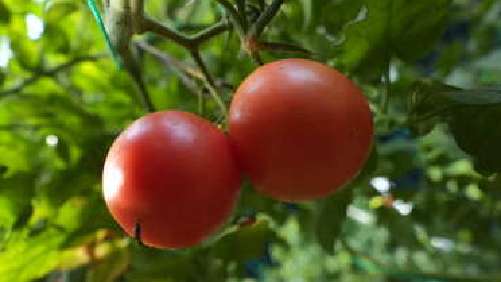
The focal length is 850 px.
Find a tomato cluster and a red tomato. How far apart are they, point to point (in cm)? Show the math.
Tomato cluster: pixel (259, 146), depth ~ 33.9 cm
Red tomato: pixel (299, 130), depth ~ 33.2 cm
Gap in the image plane ~ 1.7 cm
Depth gap = 33.9 - 33.2 = 0.7 cm
Straight-line distance = sqrt(gap in the image plane**2 + depth gap**2) = sqrt(1.7**2 + 0.7**2) = 1.8 cm
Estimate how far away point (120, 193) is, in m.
0.34
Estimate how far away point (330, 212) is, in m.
0.48
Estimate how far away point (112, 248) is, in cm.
54.6
